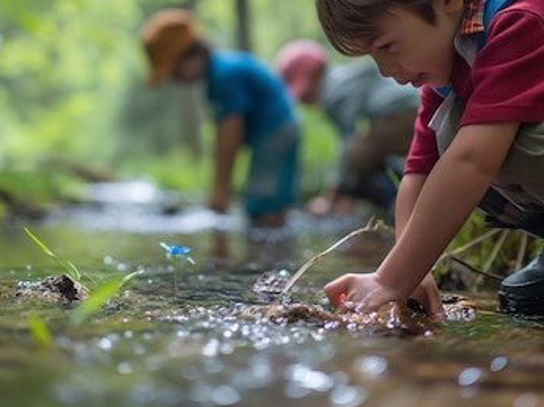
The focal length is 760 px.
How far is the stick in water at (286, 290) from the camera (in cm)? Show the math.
Edges: (271, 306), (385, 224)
True span ≈ 37.4 cm
Span in the image = √((385 − 271)² + (306 − 224)²) = 140 px
Distance from the camera = focal length × true span / span in the image = 760 × 37.4 / 140 = 203.0 cm
